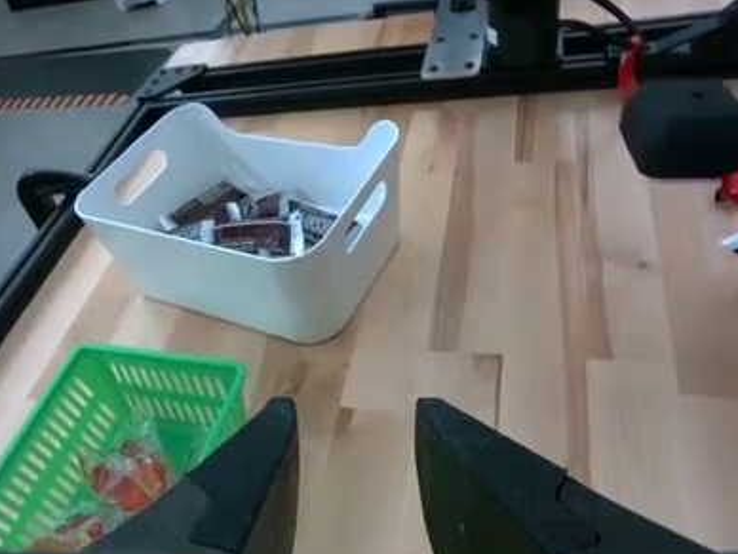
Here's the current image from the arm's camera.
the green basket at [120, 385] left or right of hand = Left
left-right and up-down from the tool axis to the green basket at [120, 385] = 11.8 centimeters to the left / 10.7 centimeters down
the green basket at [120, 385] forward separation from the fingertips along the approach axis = 23.0 centimeters
